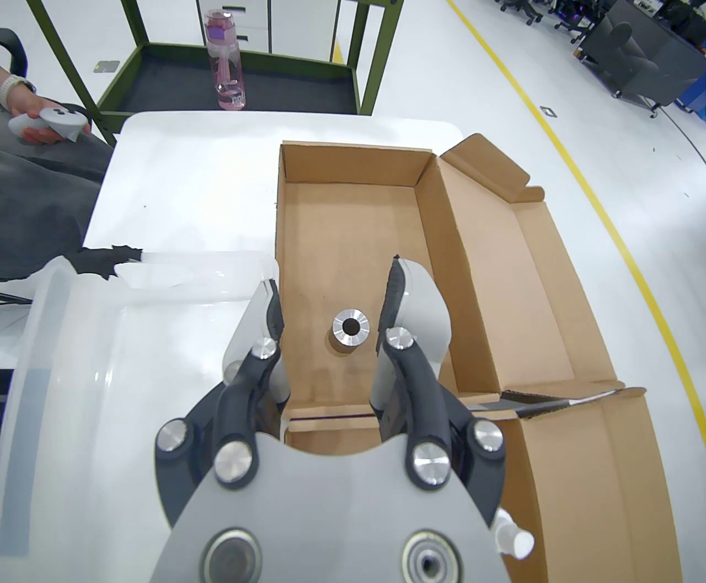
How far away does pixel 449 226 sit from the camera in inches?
12.96

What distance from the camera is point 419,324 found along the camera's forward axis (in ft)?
0.319

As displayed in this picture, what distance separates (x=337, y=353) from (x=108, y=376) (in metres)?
0.244

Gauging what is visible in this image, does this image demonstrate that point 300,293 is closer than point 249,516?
No

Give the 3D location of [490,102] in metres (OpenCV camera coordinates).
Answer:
(1.001, -1.228, 1.715)

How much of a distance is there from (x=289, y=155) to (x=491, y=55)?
273.7cm

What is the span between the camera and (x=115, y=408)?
25.6 centimetres

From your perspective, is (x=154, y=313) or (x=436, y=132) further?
(x=436, y=132)

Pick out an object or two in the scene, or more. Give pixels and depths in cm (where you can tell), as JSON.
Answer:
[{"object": "short metal sleeve", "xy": [350, 331], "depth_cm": 27.2}, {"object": "pink bottle", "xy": [226, 61], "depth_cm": 61.2}, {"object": "clear plastic bin", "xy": [67, 342]}]

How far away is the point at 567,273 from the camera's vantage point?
0.404 meters

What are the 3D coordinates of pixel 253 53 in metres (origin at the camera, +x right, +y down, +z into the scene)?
(-0.273, -0.691, 0.761)

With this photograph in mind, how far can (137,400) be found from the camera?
0.262m

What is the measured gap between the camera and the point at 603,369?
0.347 meters

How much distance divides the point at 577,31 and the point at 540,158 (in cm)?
298.3

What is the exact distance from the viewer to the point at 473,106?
165.7cm

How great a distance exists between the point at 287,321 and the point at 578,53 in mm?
4112

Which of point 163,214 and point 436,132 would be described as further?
point 436,132

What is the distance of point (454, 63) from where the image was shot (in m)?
1.870
